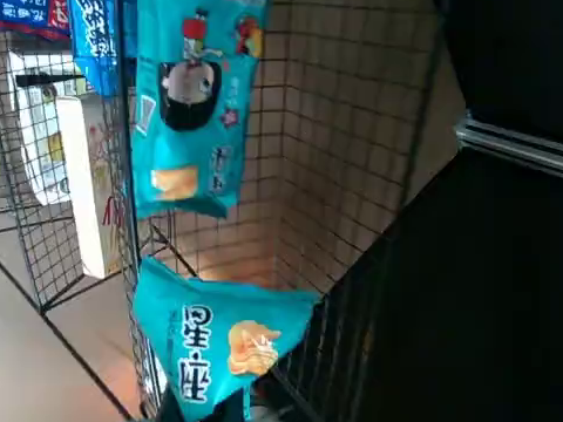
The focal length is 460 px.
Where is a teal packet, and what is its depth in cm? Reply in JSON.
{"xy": [216, 334], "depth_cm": 13.2}
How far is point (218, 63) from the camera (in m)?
0.18
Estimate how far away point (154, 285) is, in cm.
14.0
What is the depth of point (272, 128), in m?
0.66
